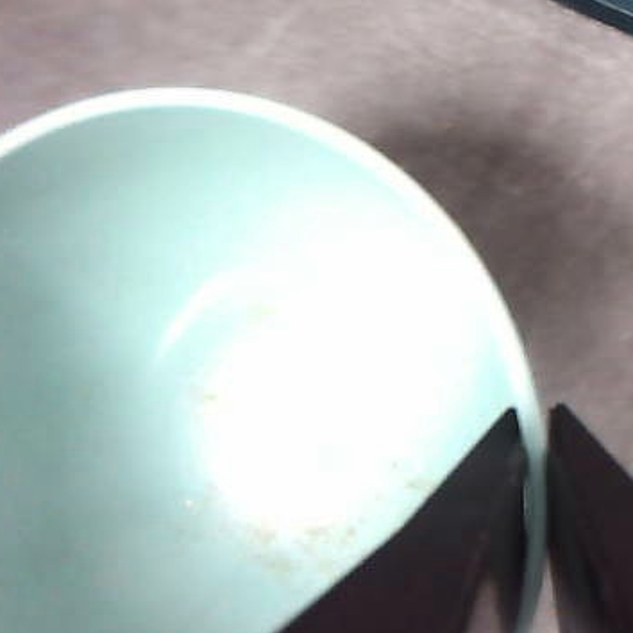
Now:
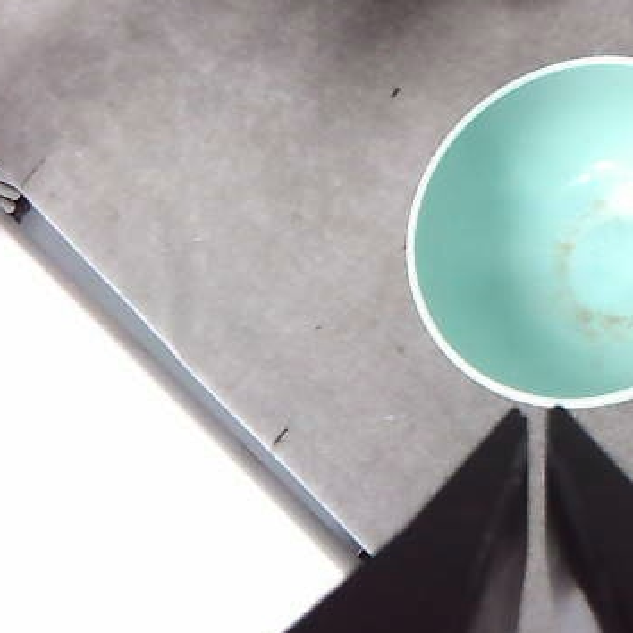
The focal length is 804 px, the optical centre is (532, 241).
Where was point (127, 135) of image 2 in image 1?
out of view
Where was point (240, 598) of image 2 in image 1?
out of view
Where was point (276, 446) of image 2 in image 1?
out of view
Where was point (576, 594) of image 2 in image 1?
on the gripper
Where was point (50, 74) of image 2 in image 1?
out of view
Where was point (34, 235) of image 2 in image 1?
out of view
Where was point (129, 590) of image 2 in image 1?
out of view
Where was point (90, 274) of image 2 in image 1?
out of view
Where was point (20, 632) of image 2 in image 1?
out of view
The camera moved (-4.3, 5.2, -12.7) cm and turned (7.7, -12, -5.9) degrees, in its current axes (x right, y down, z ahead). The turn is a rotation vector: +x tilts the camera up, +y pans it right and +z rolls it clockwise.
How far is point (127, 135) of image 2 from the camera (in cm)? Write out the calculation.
Match in image 1: out of view, so can't triangulate
Depth ≈ 41.4 cm
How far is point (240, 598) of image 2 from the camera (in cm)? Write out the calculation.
Match in image 1: out of view, so can't triangulate
Depth ≈ 31.1 cm
